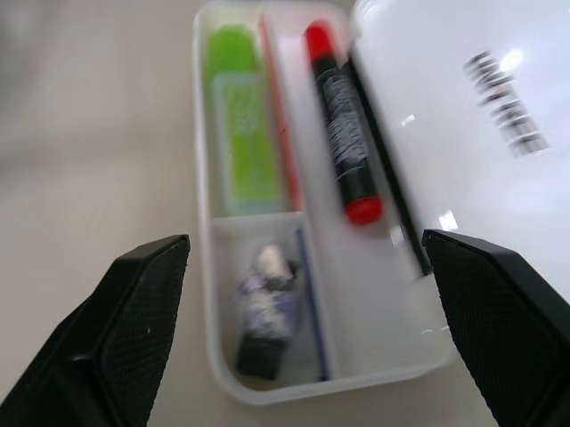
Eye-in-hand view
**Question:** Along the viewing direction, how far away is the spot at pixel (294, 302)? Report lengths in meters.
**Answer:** It's 0.146 meters away.

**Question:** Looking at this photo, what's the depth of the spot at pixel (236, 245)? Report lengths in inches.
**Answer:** Close to 6.2 inches.

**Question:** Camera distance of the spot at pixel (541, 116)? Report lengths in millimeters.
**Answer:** Approximately 109 millimeters.

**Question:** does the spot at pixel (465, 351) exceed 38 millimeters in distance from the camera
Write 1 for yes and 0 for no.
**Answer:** 1

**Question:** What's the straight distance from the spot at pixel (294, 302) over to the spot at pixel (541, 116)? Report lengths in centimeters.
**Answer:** Approximately 10.8 centimeters.

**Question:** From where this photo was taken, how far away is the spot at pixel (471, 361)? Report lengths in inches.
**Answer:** About 3.1 inches from the camera.

